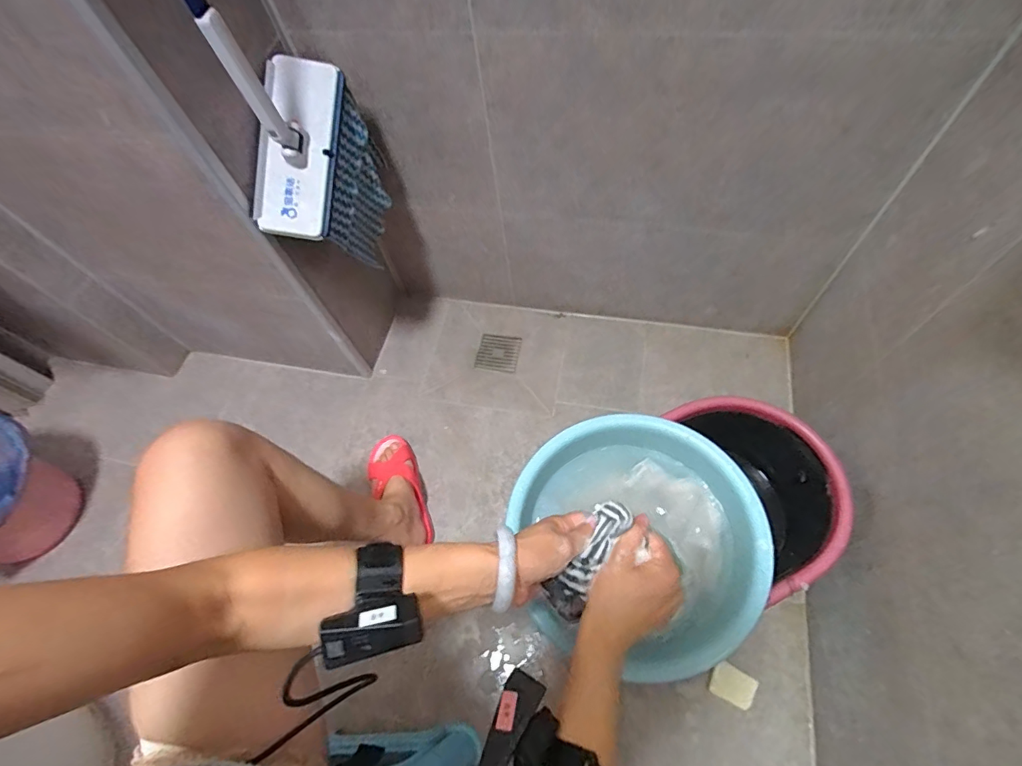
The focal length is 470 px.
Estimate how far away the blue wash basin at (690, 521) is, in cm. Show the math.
Edge pixels: (639, 414), (639, 682)
True size ≈ 31.8 cm
Size in pixels = 682 - 414 = 268 px
Distance from the camera = focal length × true size / size in pixels = 470 × 31.8 / 268 = 55.8 cm
